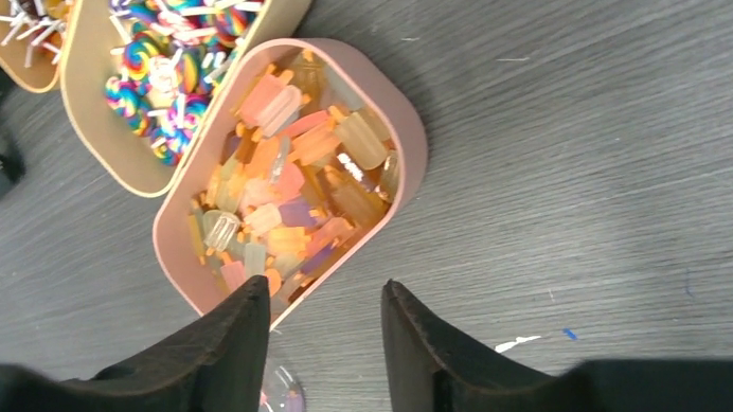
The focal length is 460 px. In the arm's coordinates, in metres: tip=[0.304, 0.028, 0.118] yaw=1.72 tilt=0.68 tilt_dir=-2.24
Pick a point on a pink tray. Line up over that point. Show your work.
Pink tray: at (191, 276)
Going straight down, the gripper lands at: (429, 194)
Error right in the picture ≈ -0.150 m
Error up in the picture ≈ -0.074 m
Picture right, in the arm's axes = (cos(yaw), sin(yaw)) = (cos(1.72), sin(1.72)) = (-0.149, 0.989)
Picture up, in the arm's axes = (-sin(yaw), cos(yaw)) = (-0.989, -0.149)
Move = error right × picture right + error up × picture up = -0.150 × (-0.149, 0.989) + (-0.074) × (-0.989, -0.149) = (0.096, -0.137) m
New position = tip + move = (0.304, 0.028) + (0.096, -0.137) = (0.400, -0.109) m
Length of the move = √(0.096² + (-0.137)²) = 0.167 m
Lined up to begin with (within 0.02 m)? 0.167 ≥ 0.02, so no
